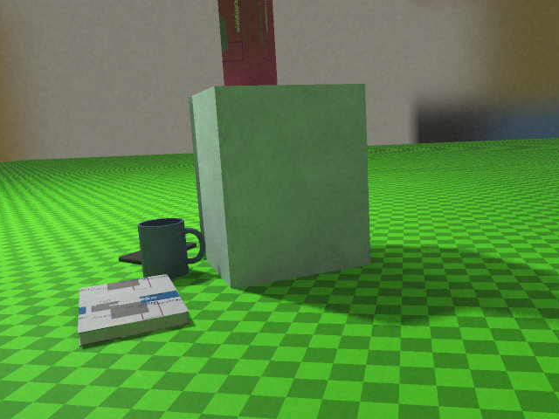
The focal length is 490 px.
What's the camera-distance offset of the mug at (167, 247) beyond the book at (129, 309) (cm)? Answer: About 17 centimetres.
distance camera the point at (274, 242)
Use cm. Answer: 76 centimetres, roughly.
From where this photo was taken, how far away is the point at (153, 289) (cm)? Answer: Roughly 72 centimetres from the viewpoint.
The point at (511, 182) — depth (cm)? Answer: 171 centimetres, roughly.
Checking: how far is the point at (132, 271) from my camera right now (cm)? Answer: It's 89 centimetres away.
